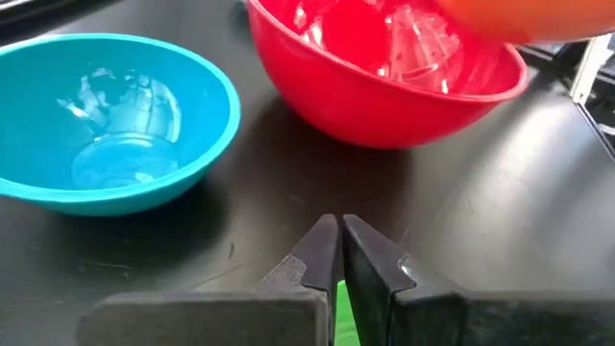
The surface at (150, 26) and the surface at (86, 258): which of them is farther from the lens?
The surface at (150, 26)
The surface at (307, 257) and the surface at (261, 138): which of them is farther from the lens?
The surface at (261, 138)
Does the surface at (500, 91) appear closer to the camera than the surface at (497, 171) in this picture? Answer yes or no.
Yes
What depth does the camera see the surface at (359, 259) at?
7.7cm
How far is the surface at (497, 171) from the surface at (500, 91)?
10.6cm
